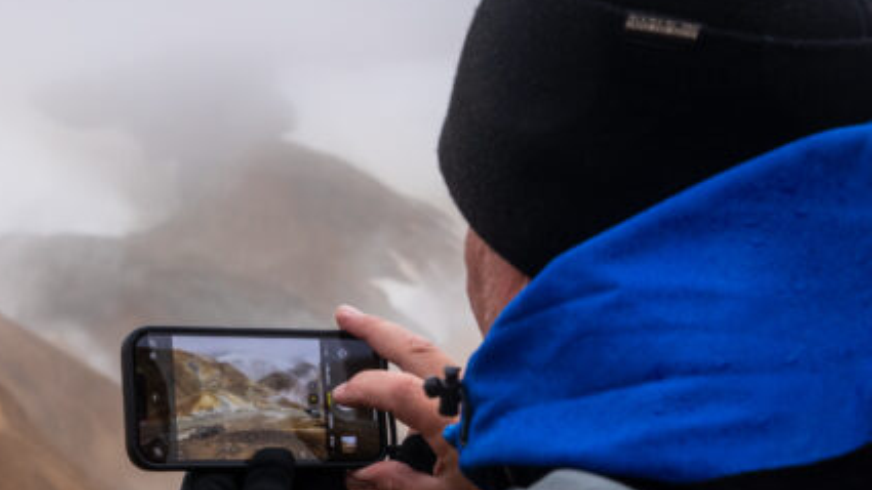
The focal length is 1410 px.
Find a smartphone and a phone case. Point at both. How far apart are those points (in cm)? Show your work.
Smartphone: at (247, 398), depth ≈ 84.2 cm
Phone case: at (222, 333), depth ≈ 84.8 cm
Gap in the image plane ≈ 4.2 cm
Depth gap = 84.8 − 84.2 = 0.6 cm
Distance = √(gap in the image plane² + depth gap²) = √(4.2² + 0.6²) = 4.2 cm
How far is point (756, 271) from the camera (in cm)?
54.0
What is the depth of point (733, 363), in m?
0.531
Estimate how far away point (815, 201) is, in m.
0.543
